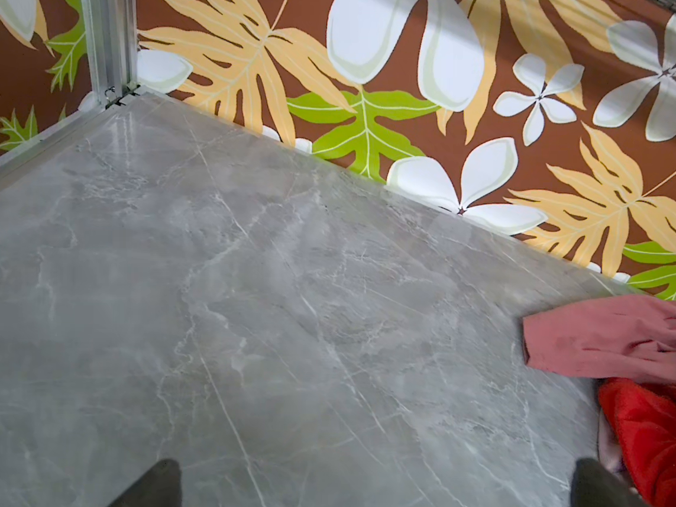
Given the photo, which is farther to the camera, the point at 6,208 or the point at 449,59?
the point at 449,59

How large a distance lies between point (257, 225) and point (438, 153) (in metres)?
0.260

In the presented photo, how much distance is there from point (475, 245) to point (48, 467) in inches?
17.14

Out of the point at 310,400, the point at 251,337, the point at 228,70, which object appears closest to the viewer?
the point at 310,400

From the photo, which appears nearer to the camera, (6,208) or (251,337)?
(251,337)

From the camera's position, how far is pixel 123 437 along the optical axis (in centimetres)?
24.9

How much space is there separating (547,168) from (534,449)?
13.07 inches

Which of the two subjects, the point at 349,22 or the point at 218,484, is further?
the point at 349,22

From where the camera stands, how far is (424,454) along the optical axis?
0.287 metres

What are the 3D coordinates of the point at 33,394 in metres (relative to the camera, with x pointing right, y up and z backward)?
(-0.179, -0.078, -0.253)

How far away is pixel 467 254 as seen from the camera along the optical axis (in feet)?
1.538

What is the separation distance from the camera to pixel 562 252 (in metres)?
0.563

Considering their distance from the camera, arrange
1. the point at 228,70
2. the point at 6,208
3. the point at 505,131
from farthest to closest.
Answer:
1. the point at 228,70
2. the point at 505,131
3. the point at 6,208

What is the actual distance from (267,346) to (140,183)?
0.658 ft

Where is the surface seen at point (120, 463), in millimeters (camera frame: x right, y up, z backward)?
(-123, -113, -239)

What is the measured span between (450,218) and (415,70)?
175mm

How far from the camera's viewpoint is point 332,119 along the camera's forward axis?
0.520m

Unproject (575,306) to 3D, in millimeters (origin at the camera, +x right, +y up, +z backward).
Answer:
(263, -55, -411)

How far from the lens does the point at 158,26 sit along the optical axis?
1.639 feet

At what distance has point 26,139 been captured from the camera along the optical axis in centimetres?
45.1

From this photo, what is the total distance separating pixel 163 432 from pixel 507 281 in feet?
1.234

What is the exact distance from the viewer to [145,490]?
84 mm

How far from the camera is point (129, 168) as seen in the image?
1.334 feet
